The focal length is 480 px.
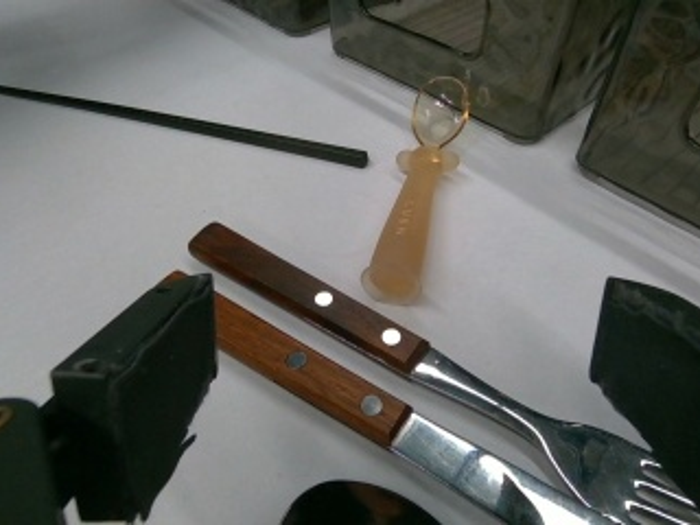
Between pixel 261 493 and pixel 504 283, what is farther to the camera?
pixel 504 283

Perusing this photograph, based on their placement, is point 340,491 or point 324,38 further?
point 324,38

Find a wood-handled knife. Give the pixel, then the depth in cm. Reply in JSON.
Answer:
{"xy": [302, 372], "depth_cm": 14.1}

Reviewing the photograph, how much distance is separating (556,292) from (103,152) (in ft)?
0.73

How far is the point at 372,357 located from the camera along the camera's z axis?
151 mm

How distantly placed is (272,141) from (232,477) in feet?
0.51

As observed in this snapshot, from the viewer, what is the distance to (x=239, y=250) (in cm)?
17.4

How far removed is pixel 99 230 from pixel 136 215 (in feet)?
0.05

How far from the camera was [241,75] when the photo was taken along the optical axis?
0.29 metres

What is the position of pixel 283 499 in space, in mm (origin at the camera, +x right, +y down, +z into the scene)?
(-18, 63, 126)

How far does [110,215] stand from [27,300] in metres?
0.05

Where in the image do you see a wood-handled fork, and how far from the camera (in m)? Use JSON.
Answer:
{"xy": [331, 307], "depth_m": 0.156}

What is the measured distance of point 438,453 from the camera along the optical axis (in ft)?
0.42

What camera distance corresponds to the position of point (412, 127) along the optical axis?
0.774 ft

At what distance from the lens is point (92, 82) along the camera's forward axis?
29.4 cm

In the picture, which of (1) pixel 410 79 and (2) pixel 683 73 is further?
(1) pixel 410 79

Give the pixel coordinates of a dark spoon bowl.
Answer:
(353, 506)

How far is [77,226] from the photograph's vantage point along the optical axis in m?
0.20

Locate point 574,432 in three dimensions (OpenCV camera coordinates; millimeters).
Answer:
(62, 47, 130)

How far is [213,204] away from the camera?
20.8cm
